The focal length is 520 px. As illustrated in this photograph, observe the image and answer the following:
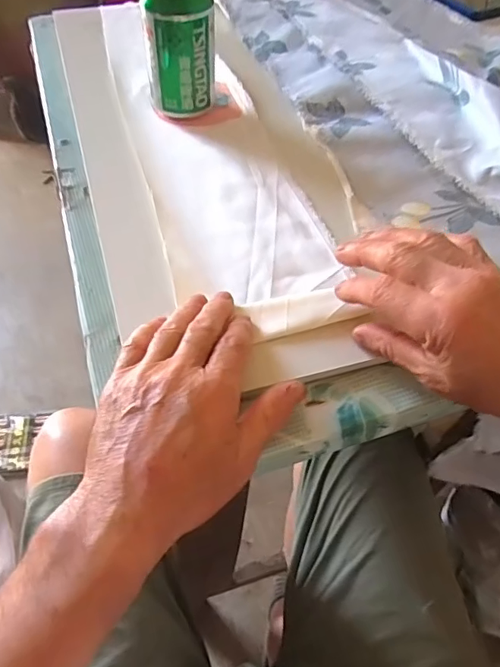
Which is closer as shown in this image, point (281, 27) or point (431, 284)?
point (431, 284)

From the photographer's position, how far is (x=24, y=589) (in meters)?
0.24

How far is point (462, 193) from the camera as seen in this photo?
44.1cm

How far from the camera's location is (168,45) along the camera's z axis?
460 millimetres

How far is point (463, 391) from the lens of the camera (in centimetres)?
29.5

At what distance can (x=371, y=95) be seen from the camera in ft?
1.71

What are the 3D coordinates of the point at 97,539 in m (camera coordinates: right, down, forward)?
(-0.072, 0.098, 0.244)

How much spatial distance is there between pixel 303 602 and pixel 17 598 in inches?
12.31

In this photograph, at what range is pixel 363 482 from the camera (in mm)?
485

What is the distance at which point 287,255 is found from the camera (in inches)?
16.08

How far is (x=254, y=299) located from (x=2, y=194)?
4.218ft

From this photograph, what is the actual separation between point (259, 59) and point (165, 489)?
0.53 meters

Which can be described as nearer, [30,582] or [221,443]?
[30,582]

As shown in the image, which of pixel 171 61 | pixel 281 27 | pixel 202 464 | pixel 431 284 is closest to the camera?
pixel 202 464

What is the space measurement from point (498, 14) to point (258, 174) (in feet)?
1.80

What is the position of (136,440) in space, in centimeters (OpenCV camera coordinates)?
(-5.9, 5.6, 27.0)

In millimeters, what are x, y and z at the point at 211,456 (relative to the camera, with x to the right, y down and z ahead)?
(-21, 66, 275)

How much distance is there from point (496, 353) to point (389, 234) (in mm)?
108

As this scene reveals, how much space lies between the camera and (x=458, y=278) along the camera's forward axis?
0.29 meters

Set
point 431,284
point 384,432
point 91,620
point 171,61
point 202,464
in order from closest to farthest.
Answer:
point 91,620, point 202,464, point 431,284, point 384,432, point 171,61

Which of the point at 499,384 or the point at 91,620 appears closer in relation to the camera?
the point at 91,620

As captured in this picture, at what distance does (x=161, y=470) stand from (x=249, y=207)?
256 mm

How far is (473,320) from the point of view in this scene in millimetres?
278
